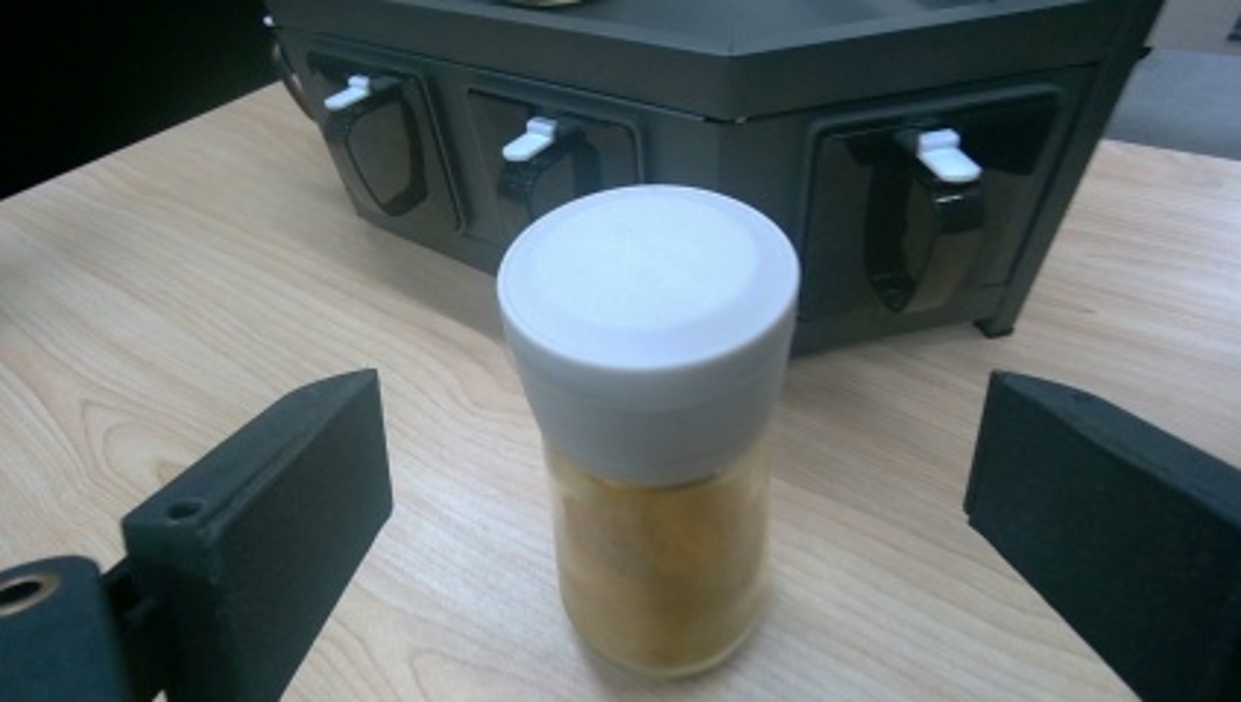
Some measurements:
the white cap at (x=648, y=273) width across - 5.2 centimetres
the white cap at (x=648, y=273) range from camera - 12.4 centimetres
